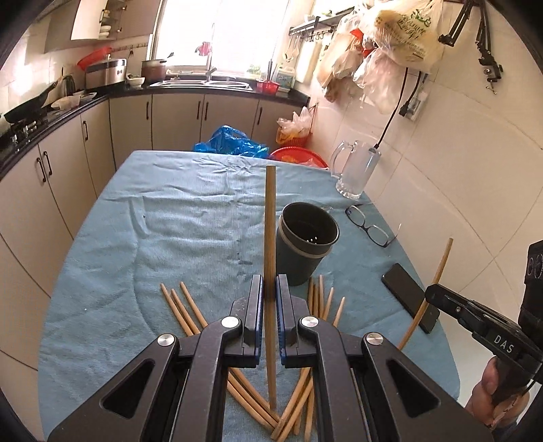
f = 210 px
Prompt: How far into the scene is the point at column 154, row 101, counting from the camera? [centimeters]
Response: ~104.8 cm

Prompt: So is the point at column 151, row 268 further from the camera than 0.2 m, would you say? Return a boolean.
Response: true

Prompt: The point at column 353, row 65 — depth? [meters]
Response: ~0.674 m

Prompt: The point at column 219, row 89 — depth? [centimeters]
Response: ~111.4 cm

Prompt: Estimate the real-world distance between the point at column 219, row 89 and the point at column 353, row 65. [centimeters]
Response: ~84.3 cm

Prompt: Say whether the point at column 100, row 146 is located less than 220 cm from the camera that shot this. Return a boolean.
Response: true

